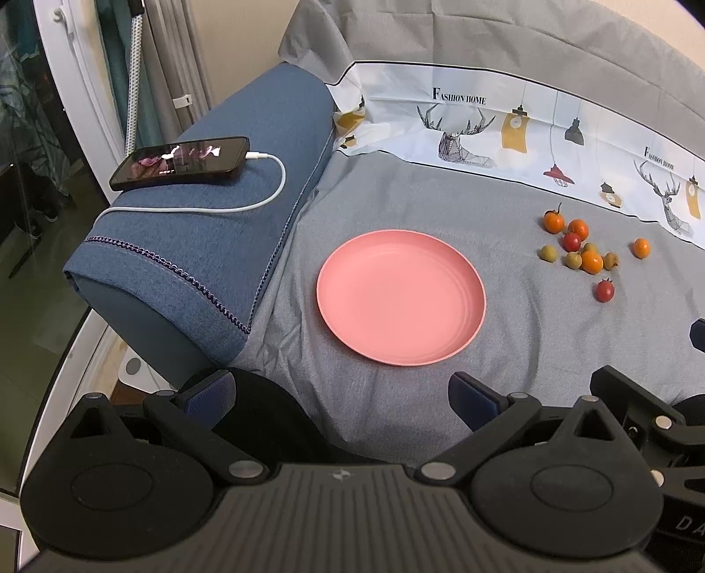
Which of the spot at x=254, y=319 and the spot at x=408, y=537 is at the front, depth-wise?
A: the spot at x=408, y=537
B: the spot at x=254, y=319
A
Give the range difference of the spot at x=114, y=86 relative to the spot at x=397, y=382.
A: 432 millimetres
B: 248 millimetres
B
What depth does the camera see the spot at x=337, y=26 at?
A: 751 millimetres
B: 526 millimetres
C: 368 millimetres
B
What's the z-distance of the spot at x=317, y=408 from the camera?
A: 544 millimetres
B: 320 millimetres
B
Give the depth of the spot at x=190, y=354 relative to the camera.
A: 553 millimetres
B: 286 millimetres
B
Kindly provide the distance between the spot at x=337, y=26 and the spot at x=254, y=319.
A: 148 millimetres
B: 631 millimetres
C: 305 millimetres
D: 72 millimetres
B
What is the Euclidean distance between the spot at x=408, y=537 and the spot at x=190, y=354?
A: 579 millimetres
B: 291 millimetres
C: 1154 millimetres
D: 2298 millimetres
B
